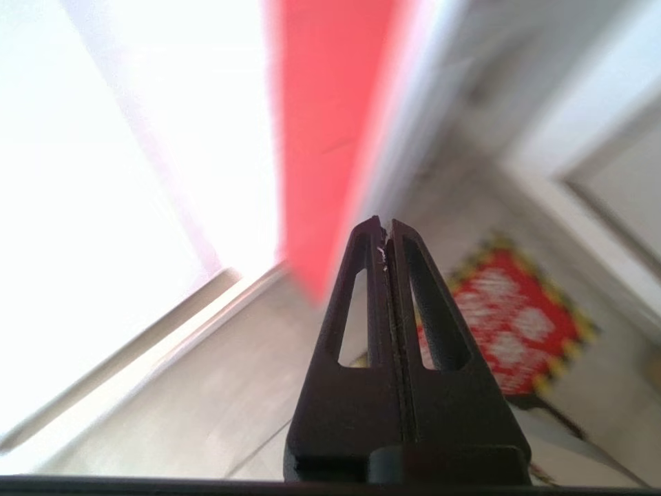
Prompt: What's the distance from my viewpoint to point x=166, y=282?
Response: I'd say 0.777 meters.

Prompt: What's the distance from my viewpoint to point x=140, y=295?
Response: I'd say 0.746 meters.

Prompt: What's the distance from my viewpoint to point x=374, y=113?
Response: I'd say 0.408 meters.

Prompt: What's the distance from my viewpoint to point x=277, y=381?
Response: I'd say 1.145 meters.

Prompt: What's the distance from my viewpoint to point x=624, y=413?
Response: I'd say 1.241 meters.

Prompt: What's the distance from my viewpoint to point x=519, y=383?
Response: I'd say 1.228 meters.

